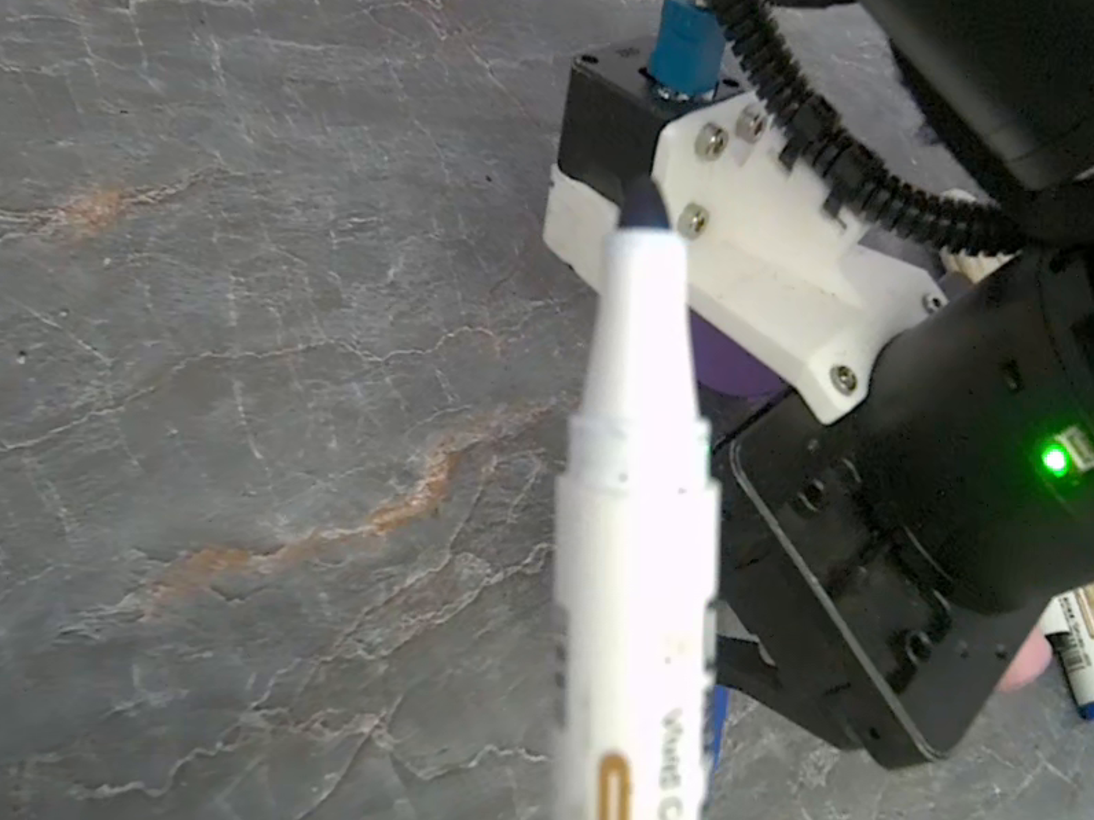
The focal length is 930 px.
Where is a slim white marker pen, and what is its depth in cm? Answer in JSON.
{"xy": [632, 492], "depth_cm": 7.2}
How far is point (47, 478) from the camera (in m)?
0.216
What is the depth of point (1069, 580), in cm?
16.1
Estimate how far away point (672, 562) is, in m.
0.072
